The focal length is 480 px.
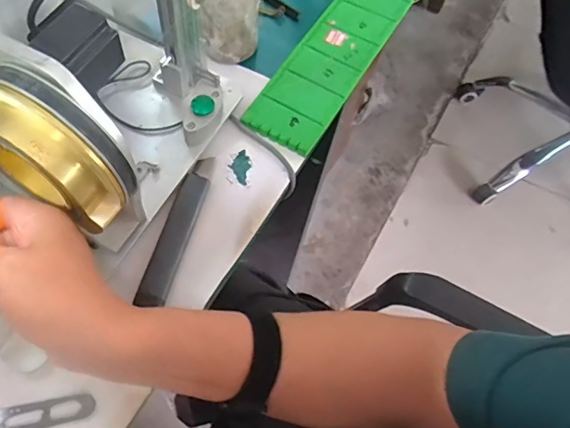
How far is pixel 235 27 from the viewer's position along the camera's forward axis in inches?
20.21

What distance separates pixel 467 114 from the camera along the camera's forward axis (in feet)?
4.755

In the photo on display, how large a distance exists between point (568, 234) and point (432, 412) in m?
1.160

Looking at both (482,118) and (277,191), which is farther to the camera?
(482,118)

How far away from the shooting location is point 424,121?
1508mm

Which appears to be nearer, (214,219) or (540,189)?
(214,219)

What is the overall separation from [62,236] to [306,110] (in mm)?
319

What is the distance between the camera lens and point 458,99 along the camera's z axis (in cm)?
149.6

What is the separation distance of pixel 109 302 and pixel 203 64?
12.59 inches

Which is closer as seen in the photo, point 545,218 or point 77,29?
point 77,29

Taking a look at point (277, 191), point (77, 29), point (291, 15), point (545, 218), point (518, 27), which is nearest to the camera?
point (77, 29)

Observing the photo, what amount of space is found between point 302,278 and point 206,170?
78.8 centimetres

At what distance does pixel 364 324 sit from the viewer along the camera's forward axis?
36.1 centimetres

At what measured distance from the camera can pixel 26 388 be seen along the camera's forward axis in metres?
0.375

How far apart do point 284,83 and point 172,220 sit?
21.0 cm

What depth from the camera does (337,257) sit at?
4.259 feet

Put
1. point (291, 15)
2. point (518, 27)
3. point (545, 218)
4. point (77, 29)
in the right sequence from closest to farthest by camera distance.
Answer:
point (77, 29) < point (291, 15) < point (545, 218) < point (518, 27)

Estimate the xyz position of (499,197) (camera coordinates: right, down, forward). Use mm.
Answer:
(556, -45, 1350)

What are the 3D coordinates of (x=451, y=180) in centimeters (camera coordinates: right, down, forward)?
(44.1, -9.1, 136.2)

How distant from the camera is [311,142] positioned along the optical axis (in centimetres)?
51.2

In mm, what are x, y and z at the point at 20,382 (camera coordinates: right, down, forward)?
(-223, 142, 376)

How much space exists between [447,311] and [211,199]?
29.6cm

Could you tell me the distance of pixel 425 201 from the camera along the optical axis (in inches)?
53.52
